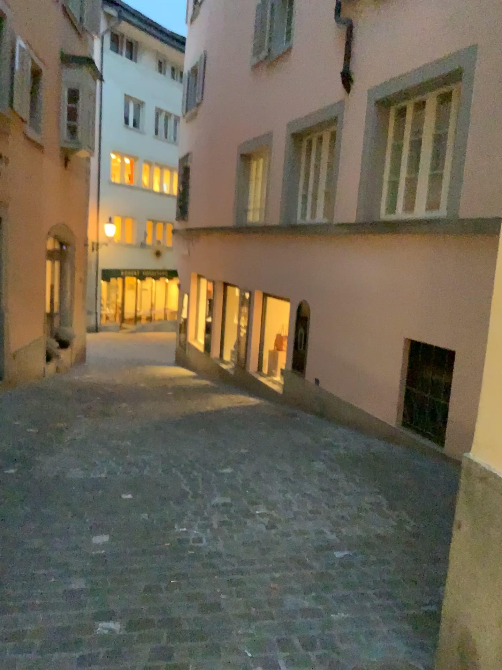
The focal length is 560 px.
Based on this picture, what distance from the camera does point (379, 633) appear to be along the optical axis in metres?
2.33

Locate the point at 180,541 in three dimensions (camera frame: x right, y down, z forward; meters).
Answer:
(-0.40, 1.22, 3.19)

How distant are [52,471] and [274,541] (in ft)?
7.02

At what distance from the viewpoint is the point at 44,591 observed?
2.61m

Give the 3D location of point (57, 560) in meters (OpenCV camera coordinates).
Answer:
(-1.01, 1.22, 2.93)

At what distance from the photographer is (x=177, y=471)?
15.0 ft

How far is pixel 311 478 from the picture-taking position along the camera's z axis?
14.4 feet

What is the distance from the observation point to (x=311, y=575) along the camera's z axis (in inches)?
110

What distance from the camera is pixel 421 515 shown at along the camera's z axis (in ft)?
12.1

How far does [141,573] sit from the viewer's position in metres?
2.81

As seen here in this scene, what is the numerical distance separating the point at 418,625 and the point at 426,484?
2.05 meters

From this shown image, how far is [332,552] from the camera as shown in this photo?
10.1 feet

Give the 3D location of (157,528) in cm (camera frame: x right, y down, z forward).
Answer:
(-56, 121, 337)

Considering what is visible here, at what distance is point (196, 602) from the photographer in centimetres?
255
